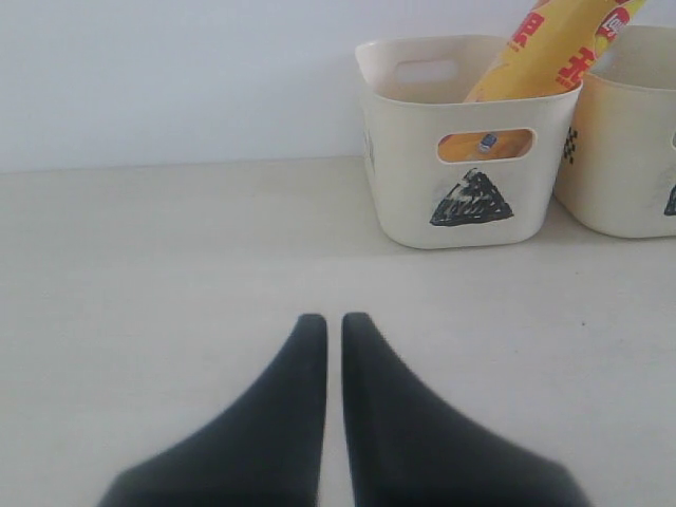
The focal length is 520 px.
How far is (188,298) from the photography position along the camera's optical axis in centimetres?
43.9

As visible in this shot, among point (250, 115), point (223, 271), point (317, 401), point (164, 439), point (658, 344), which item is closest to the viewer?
point (317, 401)

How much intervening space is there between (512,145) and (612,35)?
107 mm

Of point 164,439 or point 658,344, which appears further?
point 658,344

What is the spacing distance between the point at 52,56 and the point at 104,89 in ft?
0.205

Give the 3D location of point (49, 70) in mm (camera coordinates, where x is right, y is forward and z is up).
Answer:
(-335, 614, 187)

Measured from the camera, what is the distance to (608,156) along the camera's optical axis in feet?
1.483

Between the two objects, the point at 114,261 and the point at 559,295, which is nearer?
the point at 559,295

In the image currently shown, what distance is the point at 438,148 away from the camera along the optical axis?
43.3 centimetres

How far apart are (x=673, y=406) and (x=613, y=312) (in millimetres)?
89

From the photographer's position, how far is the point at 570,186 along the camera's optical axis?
0.508m

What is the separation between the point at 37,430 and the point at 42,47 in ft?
1.490

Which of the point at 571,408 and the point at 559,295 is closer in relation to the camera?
the point at 571,408

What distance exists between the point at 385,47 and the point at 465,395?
408mm

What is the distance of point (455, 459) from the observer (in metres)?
0.056

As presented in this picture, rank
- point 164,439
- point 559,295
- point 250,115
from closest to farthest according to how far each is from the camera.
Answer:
point 164,439
point 559,295
point 250,115

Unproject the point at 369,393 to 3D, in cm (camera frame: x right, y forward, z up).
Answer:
(0.5, 7.9, -2.5)

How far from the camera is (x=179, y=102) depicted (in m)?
0.641

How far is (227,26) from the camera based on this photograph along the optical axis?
23.40 inches

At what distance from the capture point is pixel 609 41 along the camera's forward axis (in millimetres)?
406

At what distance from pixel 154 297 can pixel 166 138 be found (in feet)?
0.949

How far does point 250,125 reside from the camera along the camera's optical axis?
2.166 feet

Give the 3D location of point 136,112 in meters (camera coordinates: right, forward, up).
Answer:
(-0.245, 0.645, 0.145)
